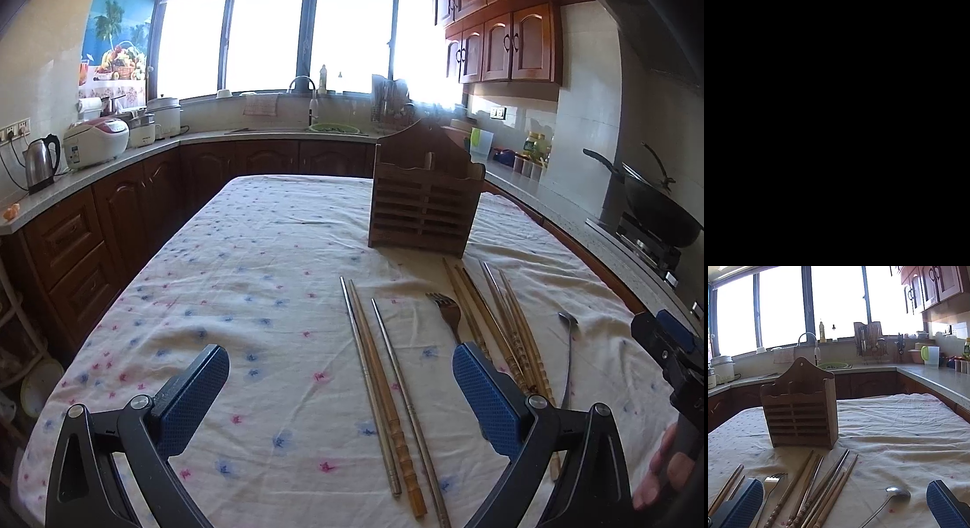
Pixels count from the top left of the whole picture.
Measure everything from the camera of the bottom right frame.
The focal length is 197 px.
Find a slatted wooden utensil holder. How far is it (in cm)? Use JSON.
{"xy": [801, 412], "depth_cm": 37.6}
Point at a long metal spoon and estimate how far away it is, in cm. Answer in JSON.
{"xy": [858, 527], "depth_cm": 20.0}
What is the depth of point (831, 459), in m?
0.354
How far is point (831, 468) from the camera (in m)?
0.322
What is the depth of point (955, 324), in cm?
127.0
